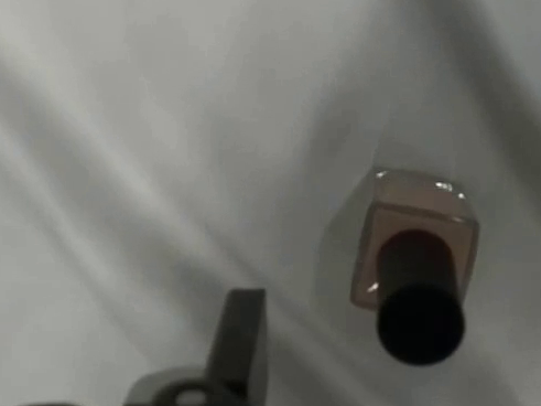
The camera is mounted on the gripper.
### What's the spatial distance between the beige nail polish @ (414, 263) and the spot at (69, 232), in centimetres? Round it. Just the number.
11

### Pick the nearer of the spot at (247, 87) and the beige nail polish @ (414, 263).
beige nail polish @ (414, 263)

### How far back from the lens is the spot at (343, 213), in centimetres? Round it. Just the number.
23

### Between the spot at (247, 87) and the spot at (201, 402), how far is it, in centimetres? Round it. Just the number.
12

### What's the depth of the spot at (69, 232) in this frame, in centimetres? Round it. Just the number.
24

